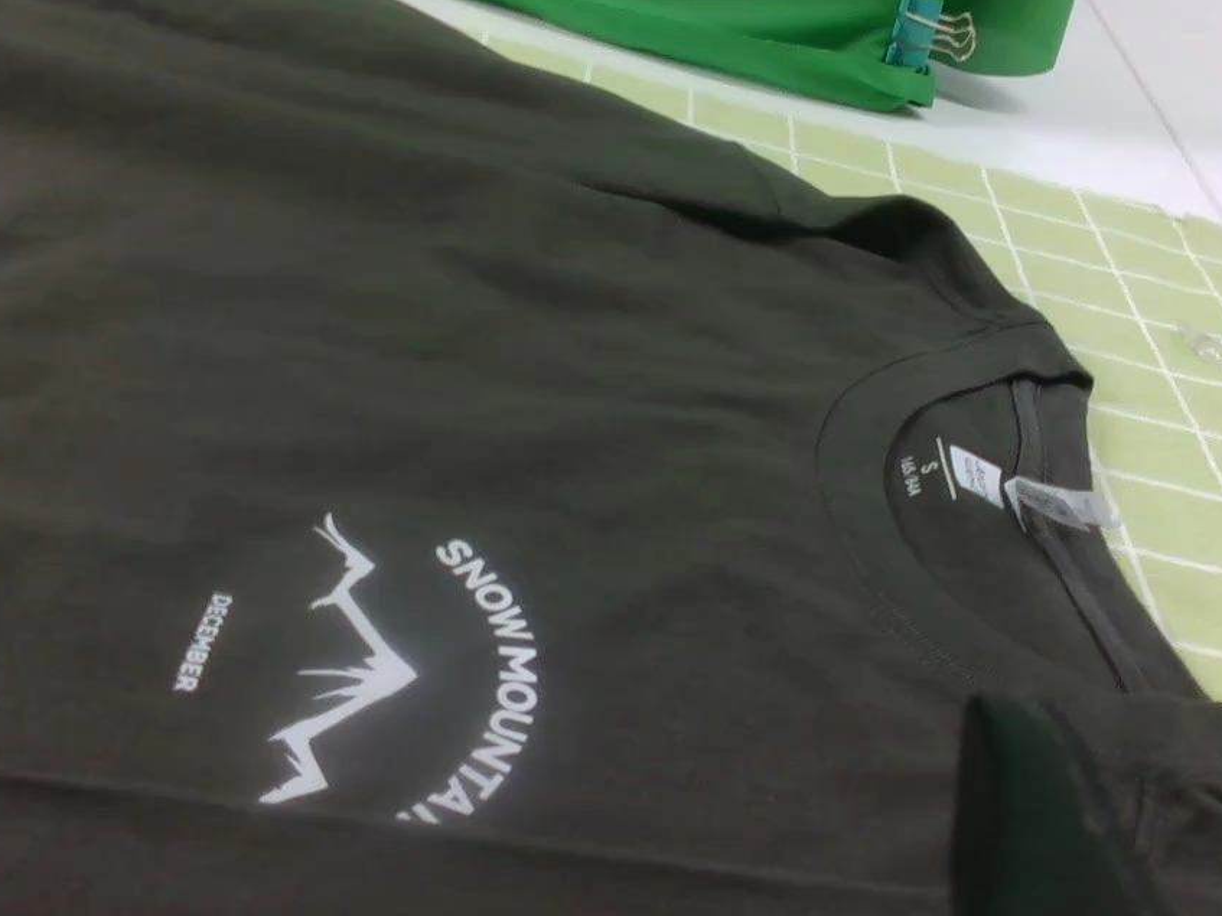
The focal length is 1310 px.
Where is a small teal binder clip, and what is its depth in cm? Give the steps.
Position in the image: (926, 31)
Edge pixels: (924, 71), (941, 2)
Apparent size = sqrt((941 - 924)^2 + (71 - 2)^2) = 71 px
Real size: about 3.0 cm
Depth = focal length * real size / apparent size = 1310 * 3.0 / 71 = 55.4 cm
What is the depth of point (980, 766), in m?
0.10
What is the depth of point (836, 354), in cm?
41.6
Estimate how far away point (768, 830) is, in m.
0.27
